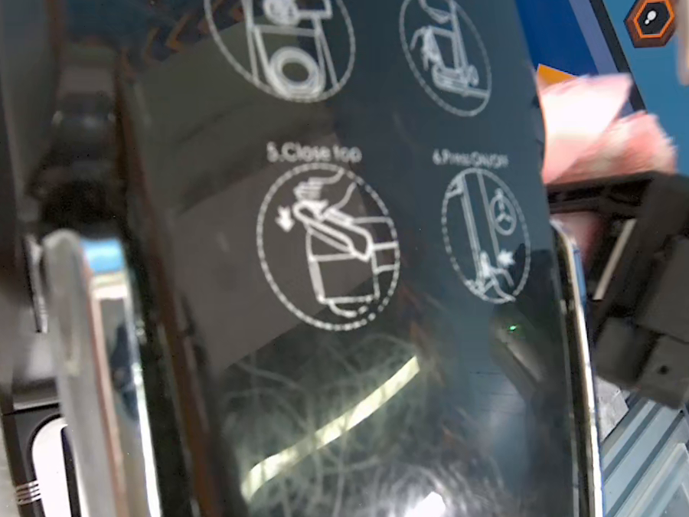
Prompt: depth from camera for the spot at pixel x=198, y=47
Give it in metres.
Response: It's about 0.079 metres away.

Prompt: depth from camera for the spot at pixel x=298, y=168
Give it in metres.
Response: It's about 0.082 metres away.

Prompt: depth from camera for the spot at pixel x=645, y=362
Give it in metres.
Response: It's about 0.167 metres away.

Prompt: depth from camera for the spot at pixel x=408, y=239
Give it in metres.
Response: It's about 0.089 metres away.

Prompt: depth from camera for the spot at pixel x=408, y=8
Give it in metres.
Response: It's about 0.107 metres away.

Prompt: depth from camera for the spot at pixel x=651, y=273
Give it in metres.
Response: It's about 0.184 metres away.

